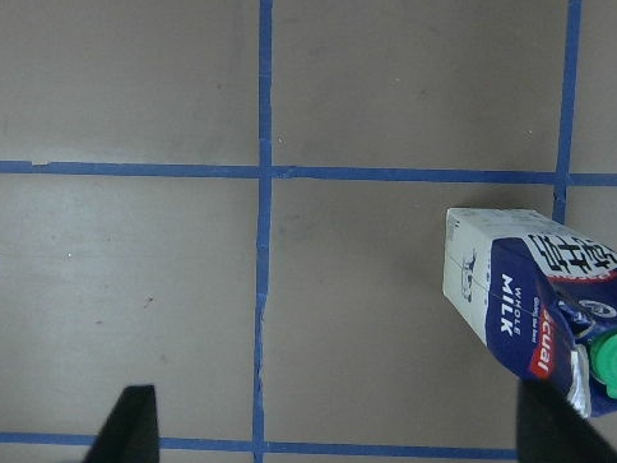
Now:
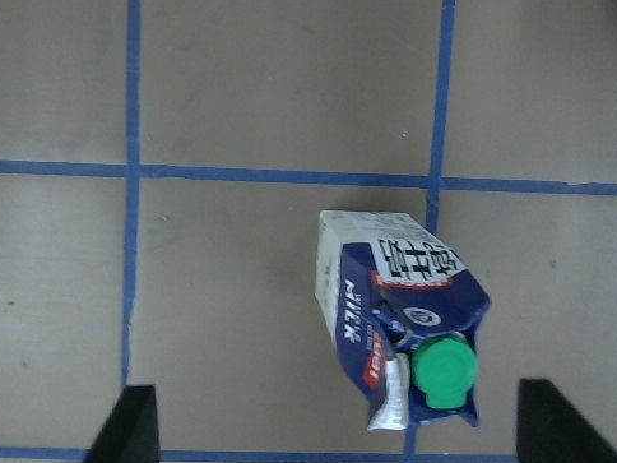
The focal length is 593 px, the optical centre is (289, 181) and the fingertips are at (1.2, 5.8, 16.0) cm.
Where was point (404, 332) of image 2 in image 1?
[588, 324]
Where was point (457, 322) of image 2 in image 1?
out of view
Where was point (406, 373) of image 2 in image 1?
[585, 363]
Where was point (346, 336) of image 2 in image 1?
[502, 329]
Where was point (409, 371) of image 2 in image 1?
[588, 362]
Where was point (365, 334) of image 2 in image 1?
[529, 327]
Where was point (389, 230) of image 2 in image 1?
[531, 225]
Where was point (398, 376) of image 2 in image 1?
[580, 367]
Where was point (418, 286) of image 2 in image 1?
[581, 279]
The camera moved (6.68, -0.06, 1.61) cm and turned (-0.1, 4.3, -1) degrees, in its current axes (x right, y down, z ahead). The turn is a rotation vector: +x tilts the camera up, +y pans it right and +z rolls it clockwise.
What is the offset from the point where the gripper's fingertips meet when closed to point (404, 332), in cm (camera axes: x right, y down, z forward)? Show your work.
Match in image 1: (588, 324)
Lens distortion: small
With the camera's turn undone = (588, 324) rotated by (0.1, -4.3, 1) degrees = (532, 323)
Parallax in x = 532 - 404 = 128 px
Pixels from centre = 532 - 289 = 243 px
Depth = (focal length · move right - pixels from centre · move ahead) / parallax = (593 · 6.68 - 243 · 1.61) / 128 = (3961.24 - 391.23) / 128 = 3570.01 / 128 = 27.9 cm
Right of the camera = (x - centre x) · depth / focal length = (404 - 289) · 27.9 / 593 = 5.4 cm
Down from the camera = (y - centre y) · depth / focal length = (332 - 181) · 27.9 / 593 = 7.1 cm
Offset = (right, down, depth) - fingertips = (5.4, 7.1, 27.9) - (1.2, 5.8, 16.0) = (4.2, 1.3, 11.9) cm
Between the fingers? no
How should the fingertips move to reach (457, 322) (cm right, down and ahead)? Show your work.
Match in image 1: out of view, so can't triangulate
Depth ≈ 29.2 cm
Right of the camera = (x - centre x) · depth / focal length = (457 - 289) · 29.2 / 593 = 8.3 cm
Down from the camera = (y - centre y) · depth / focal length = (322 - 181) · 29.2 / 593 = 6.9 cm
Offset = (right, down, depth) - fingertips = (8.3, 6.9, 29.2) - (1.2, 5.8, 16.0) = (7.1, 1.1, 13.2) cm
Between the fingers? no
